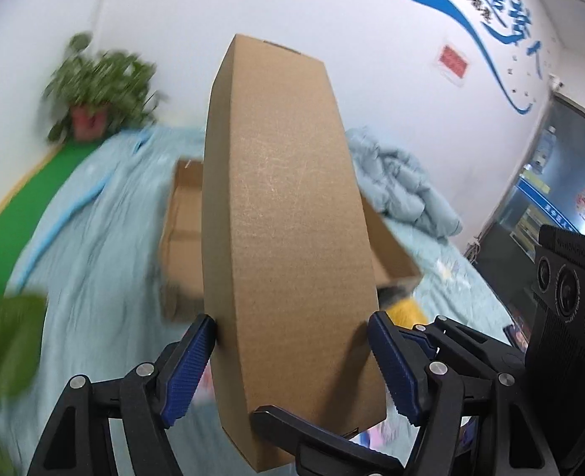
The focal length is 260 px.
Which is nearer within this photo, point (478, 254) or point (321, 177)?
point (321, 177)

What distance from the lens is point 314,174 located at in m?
0.128

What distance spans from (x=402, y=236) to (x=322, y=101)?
0.614 meters

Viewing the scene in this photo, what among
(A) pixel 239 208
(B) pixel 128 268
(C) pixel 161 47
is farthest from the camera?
(C) pixel 161 47

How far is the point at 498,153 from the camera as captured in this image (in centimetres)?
150.3

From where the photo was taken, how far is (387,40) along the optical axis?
0.863 m

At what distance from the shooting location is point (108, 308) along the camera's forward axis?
295 mm

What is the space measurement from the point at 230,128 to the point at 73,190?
0.570 metres

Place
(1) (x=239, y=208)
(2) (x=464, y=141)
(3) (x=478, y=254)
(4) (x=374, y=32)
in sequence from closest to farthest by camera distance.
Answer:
(1) (x=239, y=208) < (4) (x=374, y=32) < (2) (x=464, y=141) < (3) (x=478, y=254)

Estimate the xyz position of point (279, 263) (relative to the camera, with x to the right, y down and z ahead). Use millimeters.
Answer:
(-5, 10, 105)

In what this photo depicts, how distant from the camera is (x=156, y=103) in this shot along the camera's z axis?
0.797 metres

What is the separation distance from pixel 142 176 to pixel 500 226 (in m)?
2.964

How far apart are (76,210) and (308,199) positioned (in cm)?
52.0

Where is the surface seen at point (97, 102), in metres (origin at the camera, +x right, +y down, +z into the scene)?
(-0.577, -0.409, 0.523)

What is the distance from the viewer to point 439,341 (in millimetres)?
138

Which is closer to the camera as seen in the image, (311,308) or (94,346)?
(311,308)

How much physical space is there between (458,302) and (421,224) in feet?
1.124

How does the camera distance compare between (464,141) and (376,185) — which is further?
(464,141)

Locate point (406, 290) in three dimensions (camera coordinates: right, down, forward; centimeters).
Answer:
(21.2, 9.6, 44.2)

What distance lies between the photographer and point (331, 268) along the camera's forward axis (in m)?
0.116

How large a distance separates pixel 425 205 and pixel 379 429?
696 mm

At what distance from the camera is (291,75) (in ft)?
0.484

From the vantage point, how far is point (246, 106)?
0.122m
